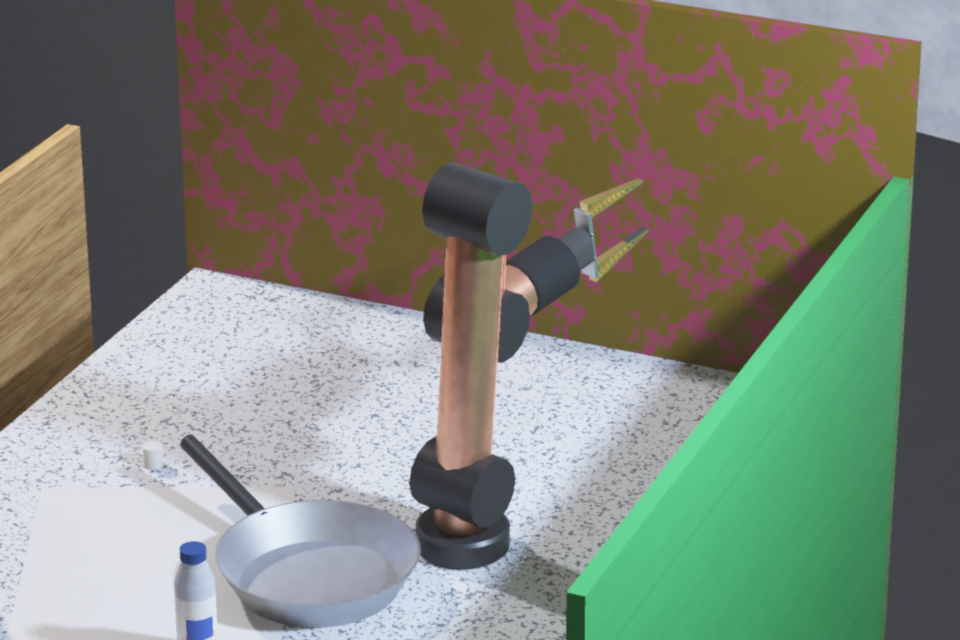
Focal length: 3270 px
### How far does the camera sit from the pan near x=309, y=554?
a. 12.7ft b. 33.5ft c. 20.7ft d. 7.9ft
a

### Report the point-to-point distance between the pan near x=309, y=554 and the bottle near x=195, y=595.
a. 0.9ft b. 1.8ft c. 0.4ft
a

### Please tell me the depth of the cap near x=152, y=455 as seen from the camera.
a. 13.3ft b. 25.3ft
a

### Estimate how far from the lens pixel x=241, y=488 is.
a. 12.9ft b. 18.6ft
a

